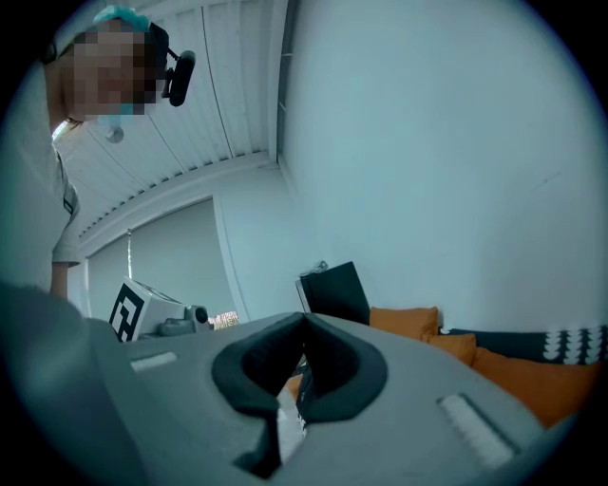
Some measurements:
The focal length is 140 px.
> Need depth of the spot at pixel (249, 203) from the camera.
174.3 cm
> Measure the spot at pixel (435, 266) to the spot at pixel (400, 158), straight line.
43.3 cm
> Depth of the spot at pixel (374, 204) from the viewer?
66.4 cm
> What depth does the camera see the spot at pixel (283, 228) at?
169.6 cm
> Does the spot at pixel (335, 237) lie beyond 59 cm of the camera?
yes
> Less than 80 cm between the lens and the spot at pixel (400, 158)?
yes
